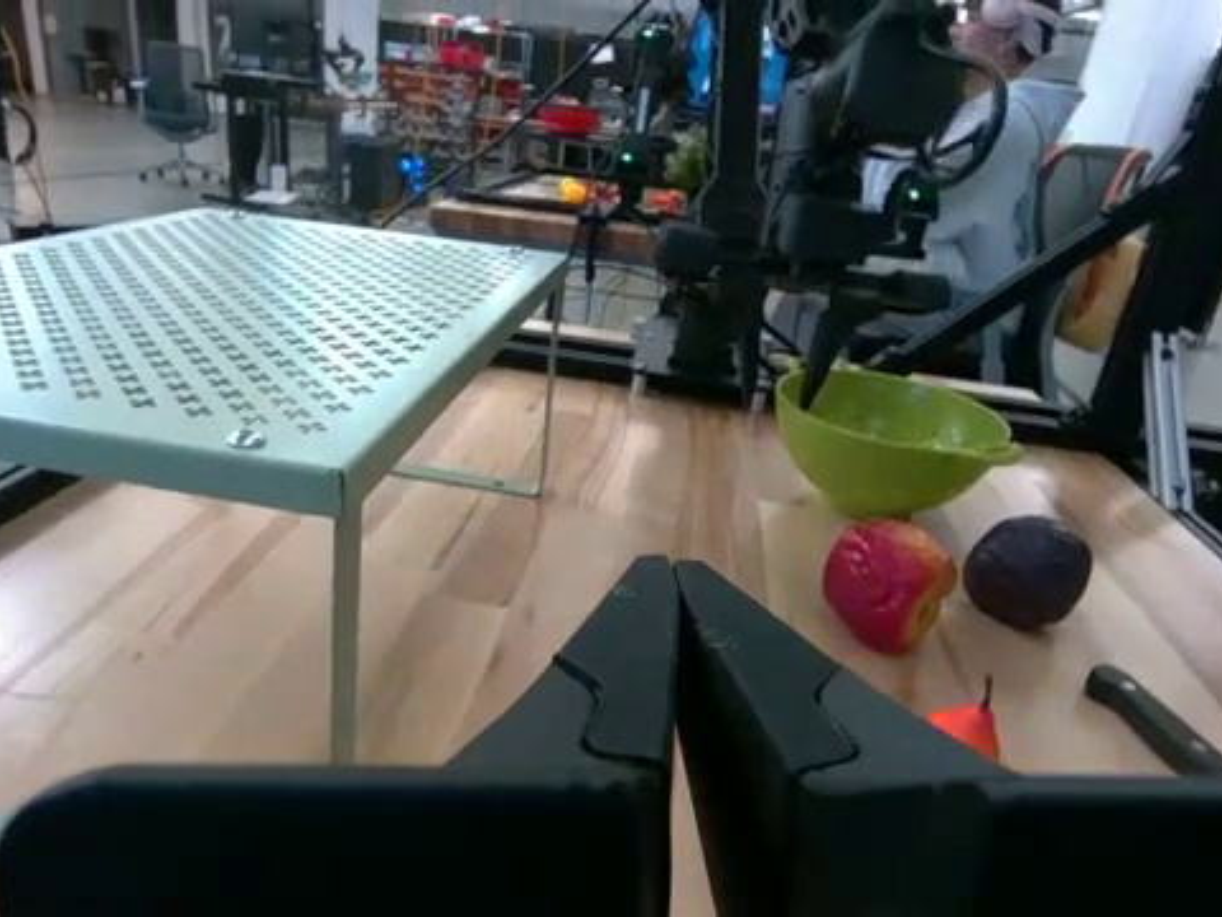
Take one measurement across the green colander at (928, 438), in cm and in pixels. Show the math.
True span ≈ 14.7 cm
Opposite edges: (784, 446), (1010, 434)
Span in the image = √((1010 − 784)² + (446 − 434)²) = 226 px
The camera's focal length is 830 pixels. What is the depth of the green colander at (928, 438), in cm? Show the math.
Depth = focal length × true span ÷ span in the image = 830 × 14.7 ÷ 226 = 54.0 cm
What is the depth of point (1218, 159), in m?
0.62
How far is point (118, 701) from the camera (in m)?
0.32
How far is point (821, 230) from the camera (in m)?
0.47
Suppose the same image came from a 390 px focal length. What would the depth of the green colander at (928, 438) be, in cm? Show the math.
Depth = focal length × true span ÷ span in the image = 390 × 14.7 ÷ 226 = 25.4 cm
